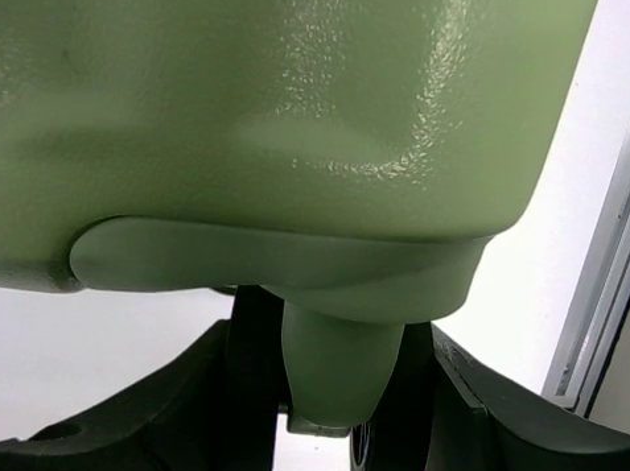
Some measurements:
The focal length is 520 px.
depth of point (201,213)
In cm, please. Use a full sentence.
Relative to the camera, point (201,213) sits at a depth of 7.5 cm.
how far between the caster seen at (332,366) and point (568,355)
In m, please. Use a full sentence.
In the real scene, the caster seen at (332,366) and point (568,355) are separated by 0.337 m, point to point.
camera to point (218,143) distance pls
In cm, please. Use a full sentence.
From the viewpoint of this photo, point (218,143) is 7.2 cm away.
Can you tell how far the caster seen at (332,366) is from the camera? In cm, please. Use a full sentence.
In this image, the depth of the caster seen at (332,366) is roughly 9.9 cm.
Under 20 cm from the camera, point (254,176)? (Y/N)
Y
